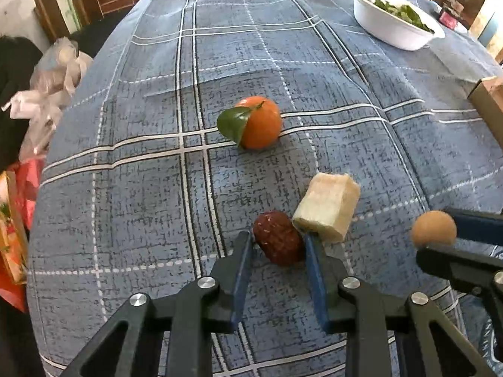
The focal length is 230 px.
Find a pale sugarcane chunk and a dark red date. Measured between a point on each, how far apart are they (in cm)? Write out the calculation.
Pale sugarcane chunk: pixel (328, 206), depth ≈ 11.6 cm
Dark red date: pixel (277, 242), depth ≈ 11.5 cm
Gap in the image plane ≈ 3.2 cm
Depth gap = 11.6 - 11.5 = 0.1 cm
Total distance = √(gap in the image plane² + depth gap²) = √(3.2² + 0.1²) = 3.2 cm
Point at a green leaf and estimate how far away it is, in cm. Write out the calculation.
Position in the image: (234, 123)
Edges: (225, 137), (239, 106)
Size in the image = √((239 - 225)² + (137 - 106)²) = 34 px
Physical size ≈ 2.0 cm
Depth = focal length · physical size / size in the image = 230 · 2.0 / 34 = 13.5 cm
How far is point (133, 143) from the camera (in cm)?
13.9
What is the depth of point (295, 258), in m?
0.117
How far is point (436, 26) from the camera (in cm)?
22.2
